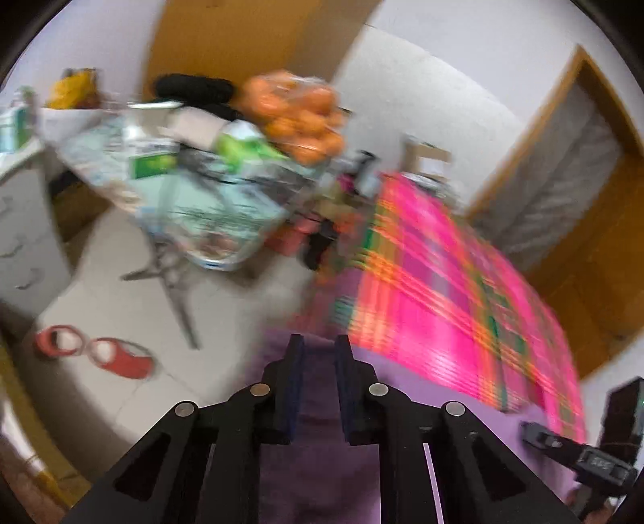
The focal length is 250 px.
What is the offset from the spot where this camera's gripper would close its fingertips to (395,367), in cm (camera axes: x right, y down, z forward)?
(4.3, 1.7, 0.1)

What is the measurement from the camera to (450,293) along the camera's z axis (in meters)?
0.252

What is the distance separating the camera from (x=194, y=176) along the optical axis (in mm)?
391

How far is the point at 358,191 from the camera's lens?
126.1cm

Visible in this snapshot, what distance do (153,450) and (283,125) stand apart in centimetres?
60.6

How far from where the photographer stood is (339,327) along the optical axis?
0.528 feet

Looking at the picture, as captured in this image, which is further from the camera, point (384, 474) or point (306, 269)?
point (306, 269)

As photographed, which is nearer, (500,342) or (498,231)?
(500,342)

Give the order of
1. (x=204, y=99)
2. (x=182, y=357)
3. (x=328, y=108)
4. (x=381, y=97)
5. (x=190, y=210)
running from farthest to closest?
(x=381, y=97), (x=182, y=357), (x=328, y=108), (x=204, y=99), (x=190, y=210)

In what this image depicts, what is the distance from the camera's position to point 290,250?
1.183 m

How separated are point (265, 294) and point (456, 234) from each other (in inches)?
31.56

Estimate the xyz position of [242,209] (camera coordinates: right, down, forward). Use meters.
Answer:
(-0.131, -0.113, 0.390)

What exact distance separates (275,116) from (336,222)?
0.721m

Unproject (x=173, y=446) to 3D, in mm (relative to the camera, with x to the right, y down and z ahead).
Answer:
(-40, 46, 47)

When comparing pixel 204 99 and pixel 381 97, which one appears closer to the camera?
pixel 204 99

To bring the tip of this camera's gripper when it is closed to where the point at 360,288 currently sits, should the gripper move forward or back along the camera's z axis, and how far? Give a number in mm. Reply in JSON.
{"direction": "forward", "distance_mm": 61}

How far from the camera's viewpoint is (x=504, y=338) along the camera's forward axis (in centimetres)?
25.3

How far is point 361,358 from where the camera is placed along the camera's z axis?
12.7 centimetres

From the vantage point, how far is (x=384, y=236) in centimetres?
25.9

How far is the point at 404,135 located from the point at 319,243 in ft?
2.339

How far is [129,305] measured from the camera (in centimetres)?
70.1

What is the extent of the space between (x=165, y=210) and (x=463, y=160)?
4.235ft

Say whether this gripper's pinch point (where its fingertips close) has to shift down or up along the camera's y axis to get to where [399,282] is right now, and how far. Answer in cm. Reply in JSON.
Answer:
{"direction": "up", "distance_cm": 3.0}

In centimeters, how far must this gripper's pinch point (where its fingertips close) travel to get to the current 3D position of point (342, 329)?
3.4

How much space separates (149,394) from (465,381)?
812mm

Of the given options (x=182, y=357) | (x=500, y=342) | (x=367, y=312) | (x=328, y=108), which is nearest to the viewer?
(x=367, y=312)

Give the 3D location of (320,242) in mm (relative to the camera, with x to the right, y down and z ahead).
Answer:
(-2, -160, 1132)
